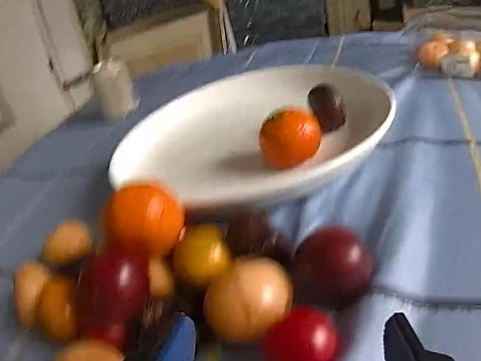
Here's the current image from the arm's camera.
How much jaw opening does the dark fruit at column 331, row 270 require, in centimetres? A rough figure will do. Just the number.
4
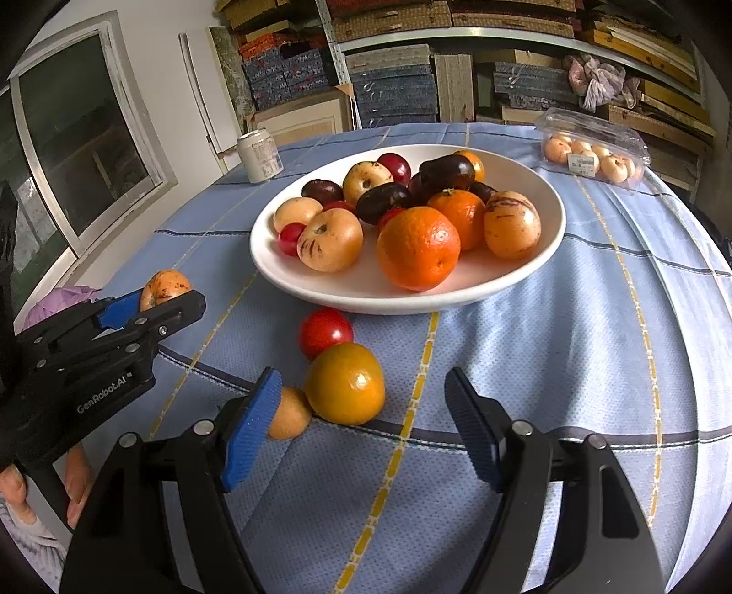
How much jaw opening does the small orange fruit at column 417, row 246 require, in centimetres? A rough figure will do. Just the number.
5
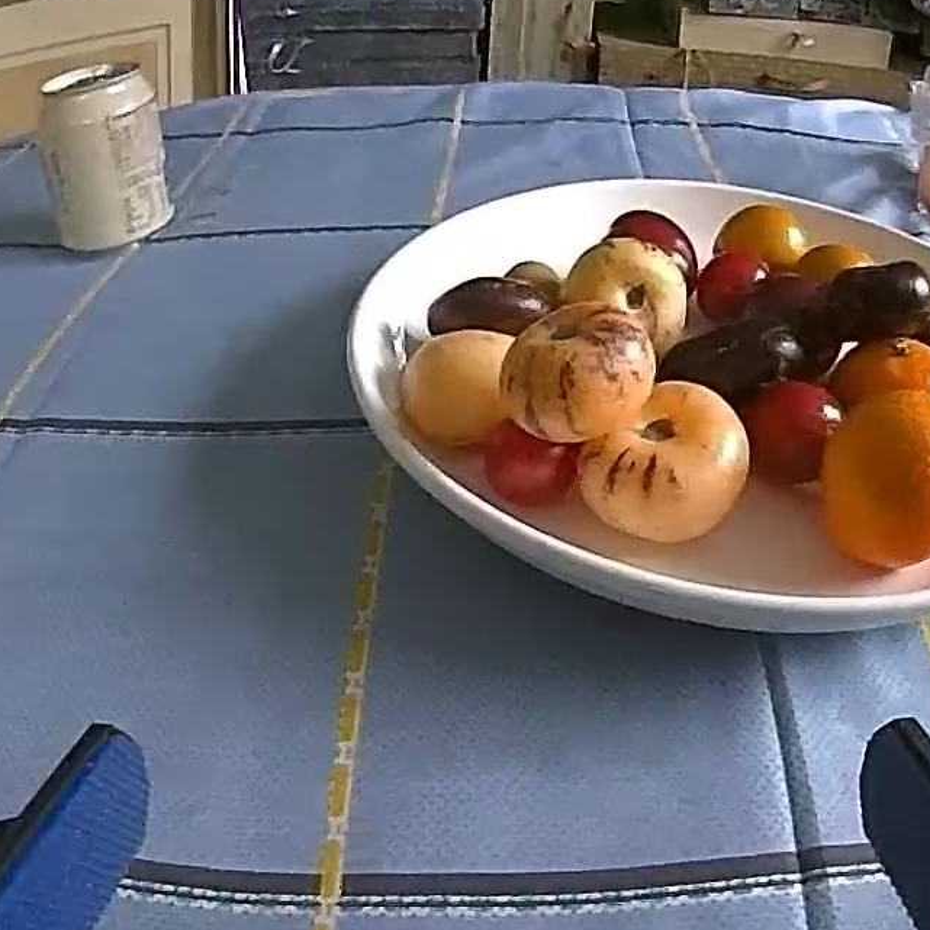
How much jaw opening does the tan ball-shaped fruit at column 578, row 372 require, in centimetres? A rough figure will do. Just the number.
4
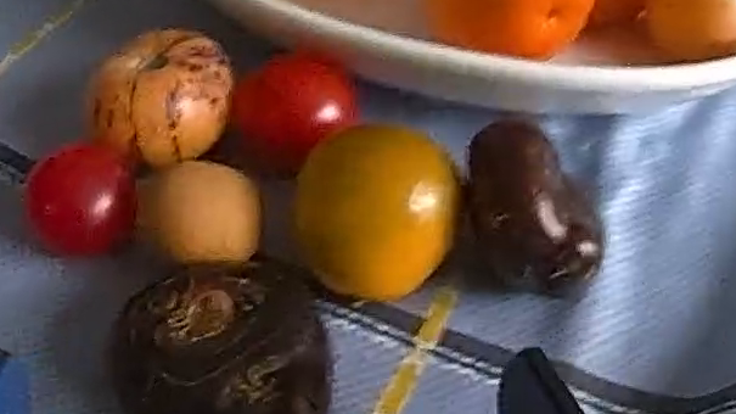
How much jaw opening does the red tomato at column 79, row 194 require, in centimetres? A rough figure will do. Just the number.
3
